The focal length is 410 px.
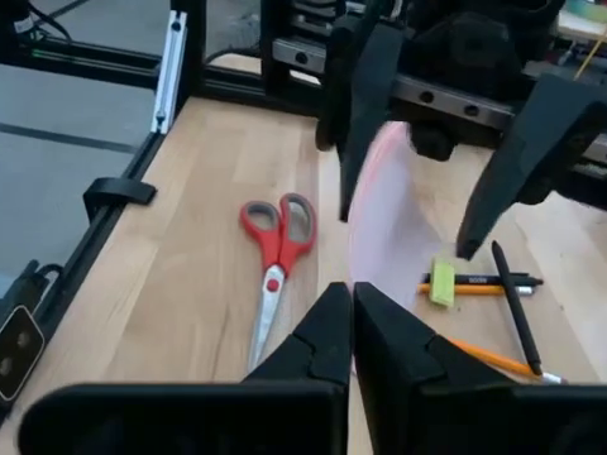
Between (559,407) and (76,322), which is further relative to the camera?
(76,322)

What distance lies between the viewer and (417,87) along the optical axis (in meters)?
0.173

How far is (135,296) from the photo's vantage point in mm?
313

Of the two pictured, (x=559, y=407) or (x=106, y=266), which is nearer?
(x=559, y=407)

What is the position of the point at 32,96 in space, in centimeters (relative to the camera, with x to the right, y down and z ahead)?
(-136.4, -65.8, 205.4)

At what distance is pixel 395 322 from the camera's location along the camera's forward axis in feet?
0.257

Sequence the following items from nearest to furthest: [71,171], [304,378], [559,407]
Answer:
[559,407]
[304,378]
[71,171]

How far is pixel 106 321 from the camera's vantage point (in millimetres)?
293

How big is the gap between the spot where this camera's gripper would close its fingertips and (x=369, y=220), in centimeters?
2.5

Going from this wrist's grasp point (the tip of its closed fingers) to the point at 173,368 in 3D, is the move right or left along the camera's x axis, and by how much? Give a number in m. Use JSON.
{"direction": "left", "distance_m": 0.099}

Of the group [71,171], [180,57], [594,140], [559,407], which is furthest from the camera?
[71,171]

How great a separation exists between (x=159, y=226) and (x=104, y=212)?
53 millimetres

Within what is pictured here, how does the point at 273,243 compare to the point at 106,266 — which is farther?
the point at 273,243

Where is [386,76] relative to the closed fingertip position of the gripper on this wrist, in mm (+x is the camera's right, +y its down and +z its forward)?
(20, -77, 46)

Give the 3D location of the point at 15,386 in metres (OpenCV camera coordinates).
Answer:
(-0.167, 0.092, 0.236)

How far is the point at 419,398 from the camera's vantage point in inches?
2.24

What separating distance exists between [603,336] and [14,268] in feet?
4.896

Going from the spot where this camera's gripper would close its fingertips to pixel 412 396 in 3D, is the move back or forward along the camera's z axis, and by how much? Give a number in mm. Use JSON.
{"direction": "back", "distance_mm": 50}

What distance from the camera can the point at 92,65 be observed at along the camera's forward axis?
55.5 centimetres

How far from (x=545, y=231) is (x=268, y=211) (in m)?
0.324

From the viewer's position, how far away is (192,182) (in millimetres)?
427

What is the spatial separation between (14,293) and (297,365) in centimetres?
25.0

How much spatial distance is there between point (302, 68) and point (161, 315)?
0.206m

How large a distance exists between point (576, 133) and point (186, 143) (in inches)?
16.23

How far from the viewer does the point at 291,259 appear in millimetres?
359

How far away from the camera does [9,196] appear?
59.46 inches

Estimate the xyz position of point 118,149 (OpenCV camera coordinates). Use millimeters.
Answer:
(-834, -350, 1843)
